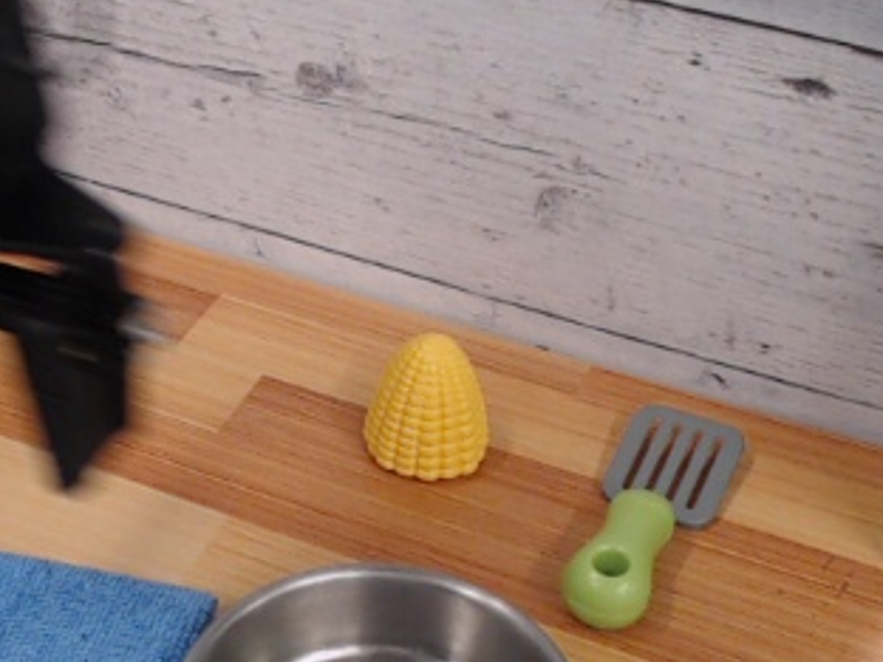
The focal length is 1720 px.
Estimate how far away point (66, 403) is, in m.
0.36
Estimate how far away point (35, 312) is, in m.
0.35
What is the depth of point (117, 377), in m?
0.39
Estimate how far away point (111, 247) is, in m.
0.34
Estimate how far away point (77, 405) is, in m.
0.36
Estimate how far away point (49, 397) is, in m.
0.36
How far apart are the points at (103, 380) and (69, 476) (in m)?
0.02
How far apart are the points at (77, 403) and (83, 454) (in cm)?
1.7
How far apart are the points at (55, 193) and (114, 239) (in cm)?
2.3
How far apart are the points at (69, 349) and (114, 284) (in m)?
0.02
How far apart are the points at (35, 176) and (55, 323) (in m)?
0.04
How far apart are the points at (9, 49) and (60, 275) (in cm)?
4.7
